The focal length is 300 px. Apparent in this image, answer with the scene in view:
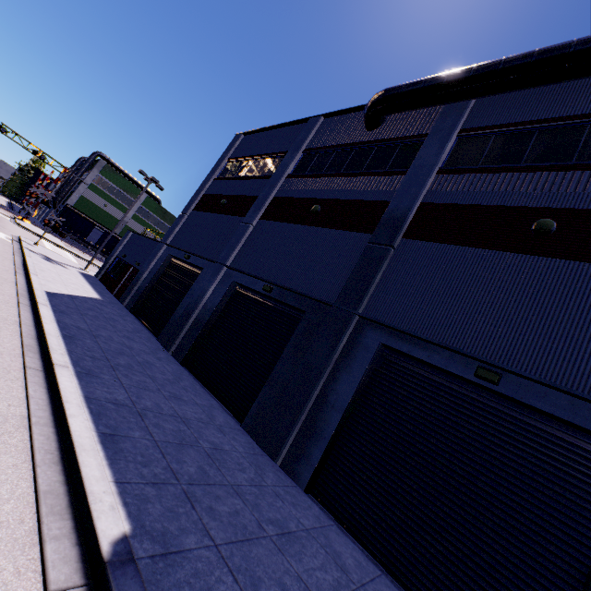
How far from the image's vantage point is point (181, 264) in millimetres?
18578

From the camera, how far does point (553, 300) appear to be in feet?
21.9

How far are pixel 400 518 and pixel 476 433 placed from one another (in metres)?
2.56

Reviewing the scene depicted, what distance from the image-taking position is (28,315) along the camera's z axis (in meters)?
9.05

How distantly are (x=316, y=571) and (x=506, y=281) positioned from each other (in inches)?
292

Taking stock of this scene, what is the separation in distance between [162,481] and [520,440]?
274 inches

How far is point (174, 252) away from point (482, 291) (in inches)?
681

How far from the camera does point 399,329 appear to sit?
26.5ft

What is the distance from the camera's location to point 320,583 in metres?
4.67

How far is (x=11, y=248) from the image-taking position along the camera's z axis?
18.0m

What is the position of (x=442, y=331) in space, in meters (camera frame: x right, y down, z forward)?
(3.82, 0.95, 7.67)

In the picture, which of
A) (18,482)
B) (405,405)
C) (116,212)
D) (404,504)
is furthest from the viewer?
(116,212)

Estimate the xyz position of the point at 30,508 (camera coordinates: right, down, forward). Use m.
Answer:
(-3.15, 2.54, 3.52)

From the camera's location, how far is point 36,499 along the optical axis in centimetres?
364

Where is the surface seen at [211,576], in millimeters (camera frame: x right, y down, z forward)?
(-1038, 3494, 3672)

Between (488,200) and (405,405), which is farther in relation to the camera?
(488,200)

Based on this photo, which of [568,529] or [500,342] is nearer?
[568,529]

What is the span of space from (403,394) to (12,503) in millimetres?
7538

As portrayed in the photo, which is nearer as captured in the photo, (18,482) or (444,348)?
(18,482)

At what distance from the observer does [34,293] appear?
429 inches

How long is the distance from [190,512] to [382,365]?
584 cm

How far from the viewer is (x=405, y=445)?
285 inches

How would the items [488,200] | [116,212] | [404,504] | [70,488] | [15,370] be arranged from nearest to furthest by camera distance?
[70,488], [15,370], [404,504], [488,200], [116,212]
